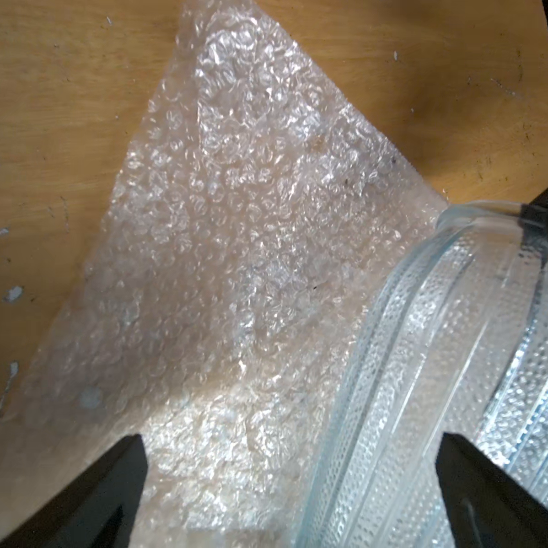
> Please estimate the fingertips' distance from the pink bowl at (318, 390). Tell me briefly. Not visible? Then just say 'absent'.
absent
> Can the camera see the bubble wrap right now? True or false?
True
